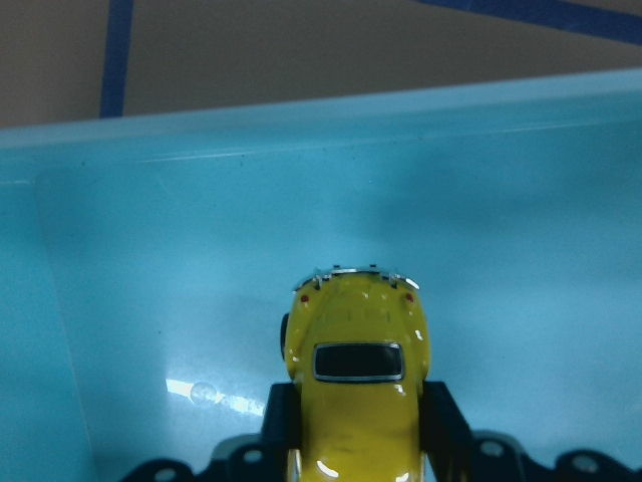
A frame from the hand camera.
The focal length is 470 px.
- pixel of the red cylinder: no red cylinder visible
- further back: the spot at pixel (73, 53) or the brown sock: not in frame
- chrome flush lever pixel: not visible
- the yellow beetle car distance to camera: 138 mm
